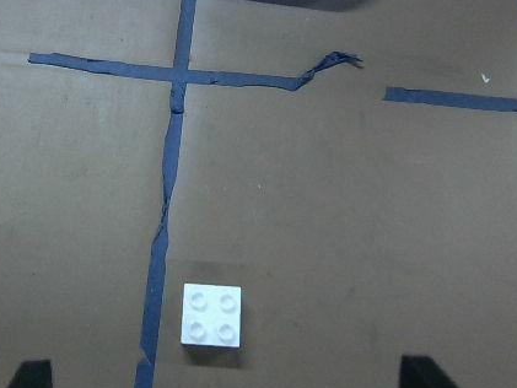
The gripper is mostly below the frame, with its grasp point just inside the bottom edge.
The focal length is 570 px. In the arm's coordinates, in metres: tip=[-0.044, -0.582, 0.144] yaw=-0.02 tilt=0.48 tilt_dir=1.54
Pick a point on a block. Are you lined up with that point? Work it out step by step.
Block: pixel (211, 307)
Where the gripper would land: (204, 386)
Gap right in the picture: about 0.004 m
Gap up in the picture: about 0.039 m
Picture right, in the arm's axes = (cos(yaw), sin(yaw)) = (cos(-0.02), sin(-0.02)) = (1.000, -0.020)
Picture up, in the arm's axes = (-sin(yaw), cos(yaw)) = (0.020, 1.000)
Move = gap right * picture right + gap up * picture up = 0.004 * (1.000, -0.020) + 0.039 * (0.020, 1.000) = (0.005, 0.039) m
Target = tip + move = (-0.044, -0.582) + (0.005, 0.039) = (-0.039, -0.543) m
Distance to move = sqrt(0.005^2 + 0.039^2) = 0.039 m
Lined up (within 0.02 m)? 0.039 >= 0.02, so no
